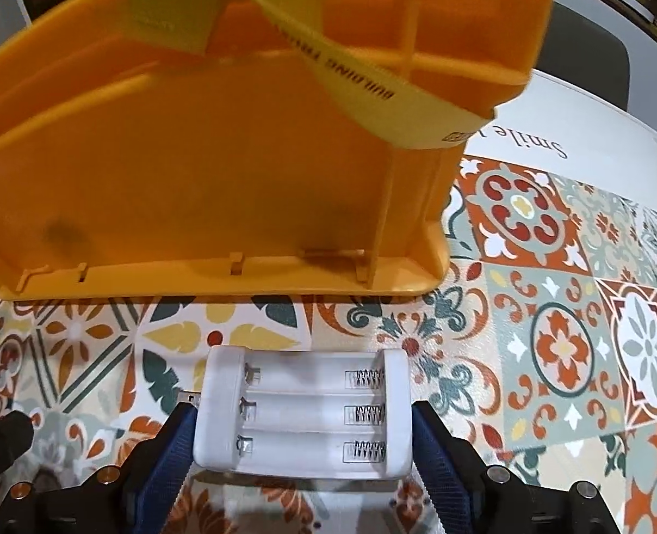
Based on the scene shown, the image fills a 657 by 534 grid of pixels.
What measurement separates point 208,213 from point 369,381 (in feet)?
0.292

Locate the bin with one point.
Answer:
(211, 174)

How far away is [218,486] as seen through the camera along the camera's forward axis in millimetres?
112

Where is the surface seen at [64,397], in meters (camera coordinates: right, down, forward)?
(-0.142, 0.065, 0.129)

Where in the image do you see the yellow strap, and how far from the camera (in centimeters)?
(352, 87), 6.0 centimeters

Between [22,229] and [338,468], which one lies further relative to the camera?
[22,229]

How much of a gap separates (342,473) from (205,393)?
55mm

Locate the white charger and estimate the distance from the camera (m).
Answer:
(303, 413), 0.108 m

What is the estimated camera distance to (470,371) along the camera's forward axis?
14.2 centimetres

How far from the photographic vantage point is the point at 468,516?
0.059m

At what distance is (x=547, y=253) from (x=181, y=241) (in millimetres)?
210

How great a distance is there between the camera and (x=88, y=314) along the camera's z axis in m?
0.157

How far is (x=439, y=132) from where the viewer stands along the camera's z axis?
0.079 metres

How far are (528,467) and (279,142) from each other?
0.167m

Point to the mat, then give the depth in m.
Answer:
[570,354], 0.145 m

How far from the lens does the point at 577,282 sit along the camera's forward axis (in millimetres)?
171

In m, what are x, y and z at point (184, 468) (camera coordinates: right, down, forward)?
(-0.046, 0.063, 0.085)

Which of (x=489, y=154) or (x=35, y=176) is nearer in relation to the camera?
(x=35, y=176)

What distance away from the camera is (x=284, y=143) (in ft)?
0.310

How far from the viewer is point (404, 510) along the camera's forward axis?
0.108 m

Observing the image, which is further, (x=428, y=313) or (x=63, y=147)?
(x=428, y=313)
